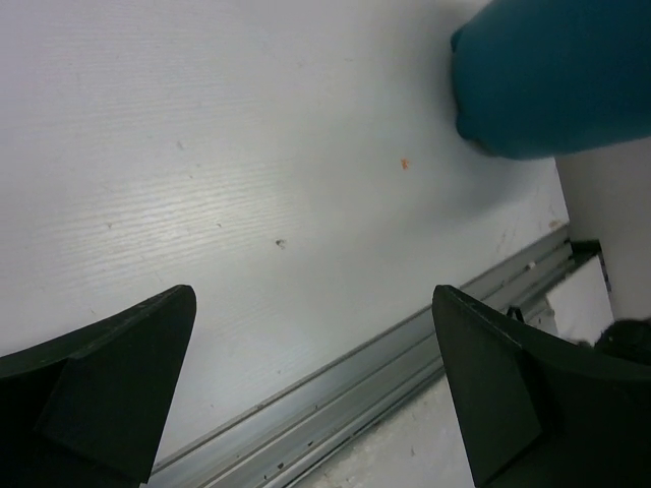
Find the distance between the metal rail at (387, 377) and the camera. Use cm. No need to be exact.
38 centimeters
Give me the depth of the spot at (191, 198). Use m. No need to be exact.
0.29 meters
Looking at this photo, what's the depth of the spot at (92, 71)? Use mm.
258 millimeters
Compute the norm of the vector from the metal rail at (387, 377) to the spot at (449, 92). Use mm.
344 millimeters
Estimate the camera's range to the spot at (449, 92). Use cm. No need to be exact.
48 centimeters
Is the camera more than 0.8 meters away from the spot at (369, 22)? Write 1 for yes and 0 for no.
0
